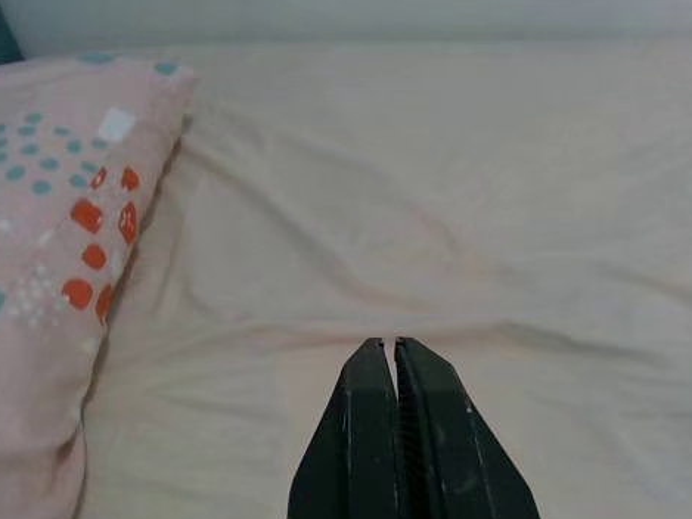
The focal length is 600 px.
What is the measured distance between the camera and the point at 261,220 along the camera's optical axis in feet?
1.547

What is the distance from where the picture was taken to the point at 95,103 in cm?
43.7

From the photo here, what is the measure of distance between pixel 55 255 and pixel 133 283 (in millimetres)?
94

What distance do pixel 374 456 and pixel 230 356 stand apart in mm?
317

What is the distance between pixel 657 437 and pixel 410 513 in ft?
1.016

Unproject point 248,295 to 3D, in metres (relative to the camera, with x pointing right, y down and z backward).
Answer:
(-0.068, 0.025, -0.416)

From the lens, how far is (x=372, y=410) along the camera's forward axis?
8.3 centimetres

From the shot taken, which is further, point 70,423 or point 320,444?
point 70,423

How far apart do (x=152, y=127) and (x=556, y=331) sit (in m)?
0.338

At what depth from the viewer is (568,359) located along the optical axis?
1.209 ft

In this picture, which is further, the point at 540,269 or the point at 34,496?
the point at 540,269

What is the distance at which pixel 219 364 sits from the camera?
376 millimetres

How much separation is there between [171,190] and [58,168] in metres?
0.138

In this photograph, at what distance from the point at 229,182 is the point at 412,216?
0.533 ft

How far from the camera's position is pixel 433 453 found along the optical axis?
0.251 ft

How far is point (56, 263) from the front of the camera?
34.3 cm

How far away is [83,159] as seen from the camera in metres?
0.398

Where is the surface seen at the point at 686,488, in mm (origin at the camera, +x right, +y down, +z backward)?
(179, 121, -311)

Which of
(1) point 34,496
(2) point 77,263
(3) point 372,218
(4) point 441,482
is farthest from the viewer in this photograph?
(3) point 372,218

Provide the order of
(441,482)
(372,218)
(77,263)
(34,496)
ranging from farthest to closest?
1. (372,218)
2. (77,263)
3. (34,496)
4. (441,482)

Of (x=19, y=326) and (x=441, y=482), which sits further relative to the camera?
(x=19, y=326)

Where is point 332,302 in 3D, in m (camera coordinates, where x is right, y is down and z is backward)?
(-0.009, 0.030, -0.407)

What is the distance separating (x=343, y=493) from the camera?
73 millimetres
